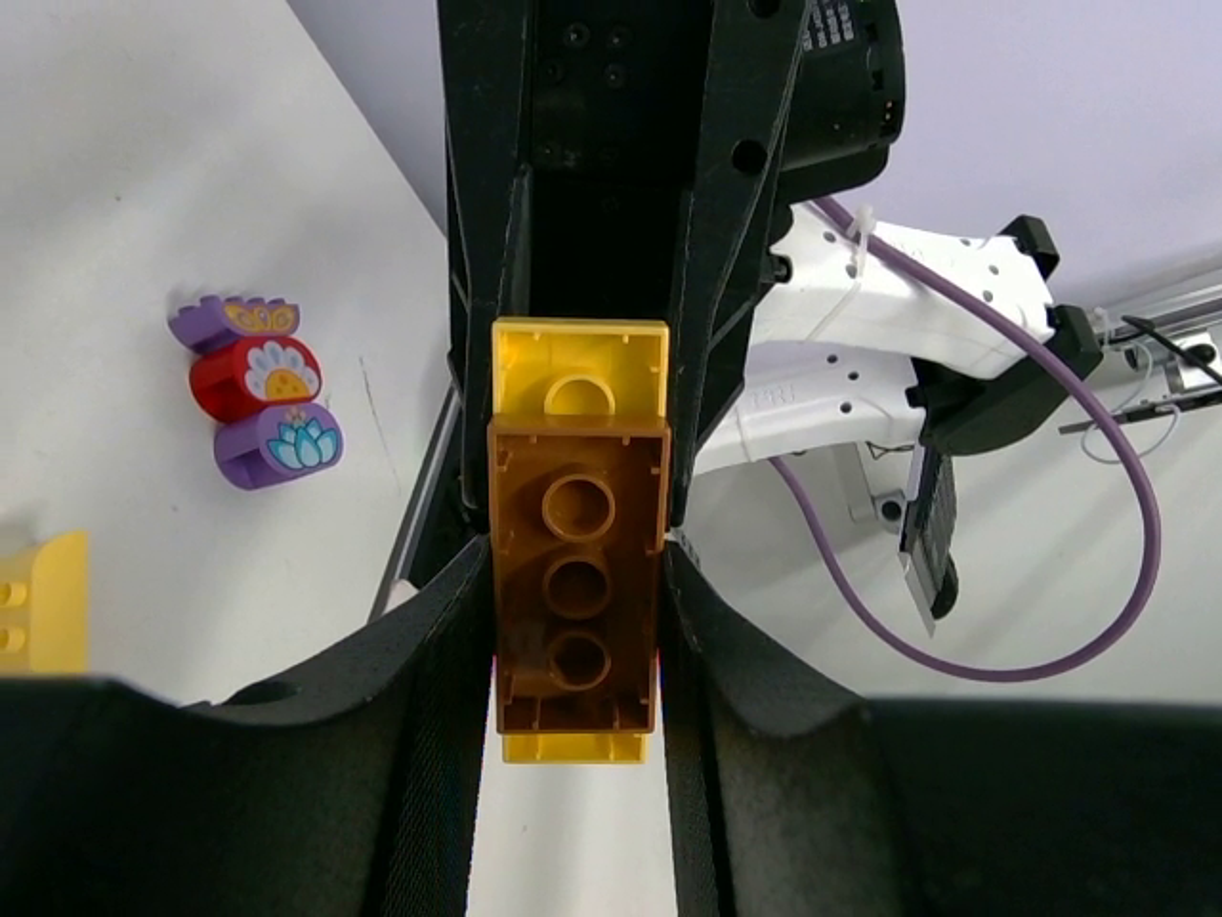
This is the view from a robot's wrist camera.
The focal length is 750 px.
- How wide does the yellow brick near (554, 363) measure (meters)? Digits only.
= 0.016
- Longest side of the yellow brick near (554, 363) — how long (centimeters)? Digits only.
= 2.9
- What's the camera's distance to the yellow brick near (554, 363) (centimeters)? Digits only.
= 12.9
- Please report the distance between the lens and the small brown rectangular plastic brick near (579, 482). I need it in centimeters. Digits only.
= 12.9
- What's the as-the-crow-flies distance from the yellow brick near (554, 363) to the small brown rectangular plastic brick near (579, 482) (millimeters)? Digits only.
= 21
